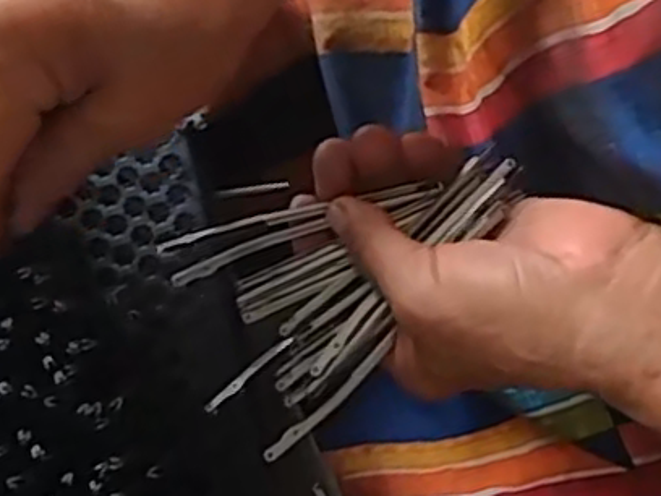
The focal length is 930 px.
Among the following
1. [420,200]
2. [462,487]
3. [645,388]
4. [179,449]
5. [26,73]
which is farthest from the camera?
[462,487]

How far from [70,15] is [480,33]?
0.606ft

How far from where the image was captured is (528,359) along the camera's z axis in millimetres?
291

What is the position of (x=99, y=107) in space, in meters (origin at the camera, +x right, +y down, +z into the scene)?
(-0.067, -0.041, 0.271)

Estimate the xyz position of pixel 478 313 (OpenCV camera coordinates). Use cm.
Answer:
(4.6, 2.0, 29.1)

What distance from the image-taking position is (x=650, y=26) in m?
0.28

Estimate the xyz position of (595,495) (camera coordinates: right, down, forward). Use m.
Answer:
(0.120, 0.112, 0.421)

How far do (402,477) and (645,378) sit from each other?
0.834 feet

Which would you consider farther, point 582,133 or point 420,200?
point 420,200

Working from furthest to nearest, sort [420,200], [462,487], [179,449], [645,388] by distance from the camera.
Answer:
[462,487], [420,200], [179,449], [645,388]

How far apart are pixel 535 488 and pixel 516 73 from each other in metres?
0.20

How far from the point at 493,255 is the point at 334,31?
0.18m

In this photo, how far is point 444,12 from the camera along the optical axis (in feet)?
1.36

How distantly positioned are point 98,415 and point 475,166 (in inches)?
6.33

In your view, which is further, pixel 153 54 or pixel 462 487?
pixel 462 487

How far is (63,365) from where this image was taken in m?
0.31

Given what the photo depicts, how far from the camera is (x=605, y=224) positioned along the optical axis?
0.30 metres

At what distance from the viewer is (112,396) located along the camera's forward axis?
307mm

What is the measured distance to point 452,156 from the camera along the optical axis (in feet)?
1.12

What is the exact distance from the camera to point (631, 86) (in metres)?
0.29

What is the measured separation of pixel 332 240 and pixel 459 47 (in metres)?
0.12

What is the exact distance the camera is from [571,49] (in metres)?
0.31

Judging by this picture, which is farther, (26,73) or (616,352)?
(616,352)
